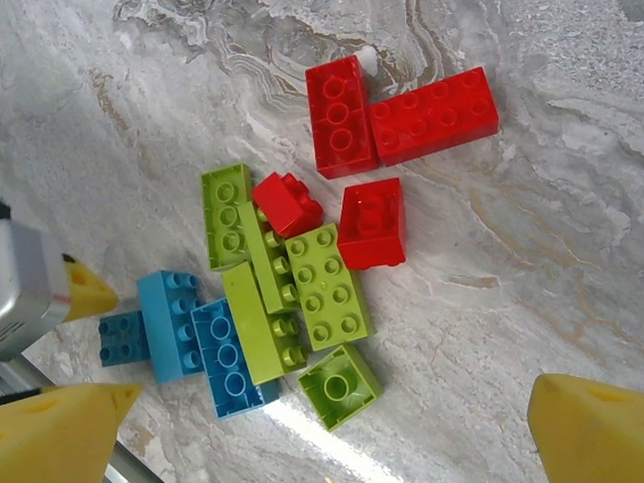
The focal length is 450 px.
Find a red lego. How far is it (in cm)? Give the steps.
Location: (450, 112)
Edges: (375, 136), (492, 98)
Apparent span = sqrt((492 - 375)^2 + (136 - 98)^2) = 123 px
Real span ≈ 6.2 cm
Distance from the camera = focal length * real span / apparent span = 450 * 6.2 / 123 = 22.7 cm
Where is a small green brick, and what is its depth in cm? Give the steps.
Location: (329, 291)
Edges: (312, 230), (343, 340)
Apparent span = sqrt((343 - 312)^2 + (340 - 230)^2) = 114 px
Real span ≈ 6.2 cm
Distance from the camera = focal length * real span / apparent span = 450 * 6.2 / 114 = 24.5 cm
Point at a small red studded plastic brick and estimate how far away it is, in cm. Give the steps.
Location: (372, 231)
Edges: (340, 223), (404, 223)
Apparent span = 404 - 340 = 64 px
Real span ≈ 3.3 cm
Distance from the camera = focal length * real span / apparent span = 450 * 3.3 / 64 = 23.2 cm
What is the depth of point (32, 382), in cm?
32.8
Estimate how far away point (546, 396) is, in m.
0.088
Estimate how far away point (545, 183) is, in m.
0.228
